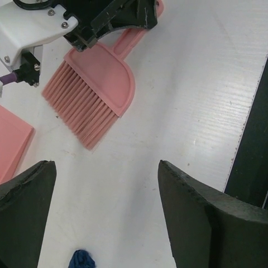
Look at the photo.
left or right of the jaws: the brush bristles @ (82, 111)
Left

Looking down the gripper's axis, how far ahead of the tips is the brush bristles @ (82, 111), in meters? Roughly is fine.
Approximately 0.16 meters

